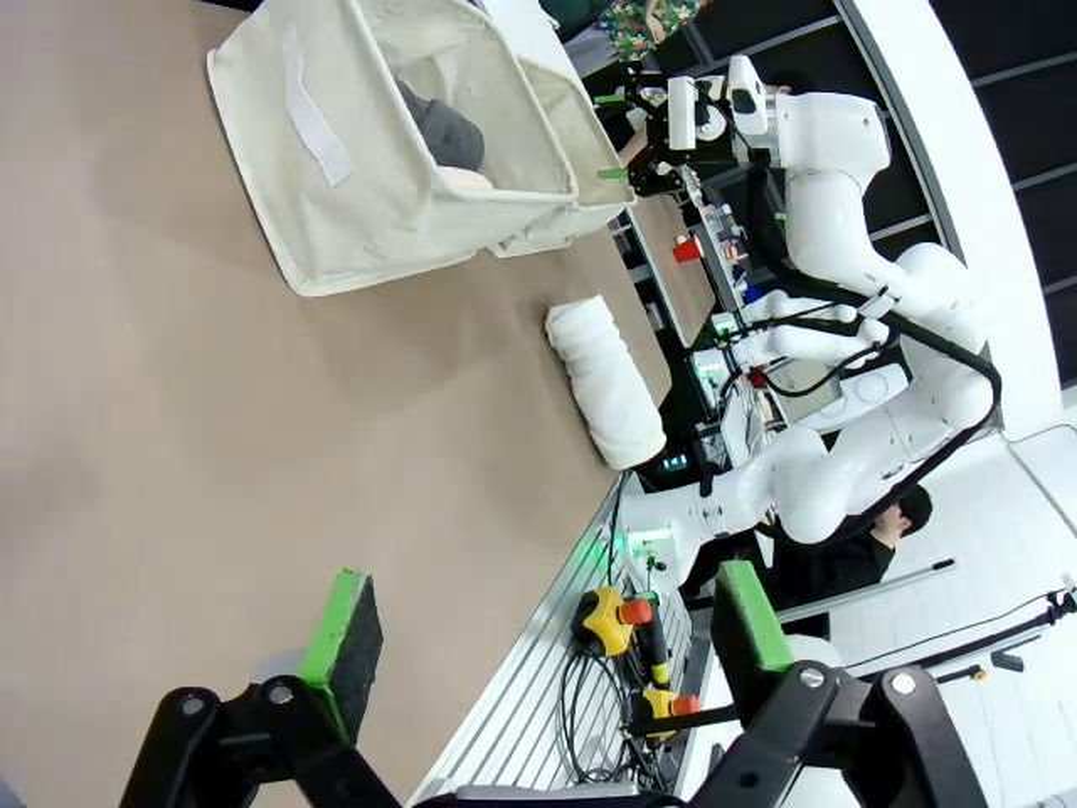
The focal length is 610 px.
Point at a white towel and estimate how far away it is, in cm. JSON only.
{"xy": [611, 391], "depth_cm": 71.2}
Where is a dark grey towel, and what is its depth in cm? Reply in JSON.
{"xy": [455, 142], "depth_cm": 52.3}
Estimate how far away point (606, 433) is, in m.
0.72
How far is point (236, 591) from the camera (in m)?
0.28
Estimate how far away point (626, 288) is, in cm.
112.6
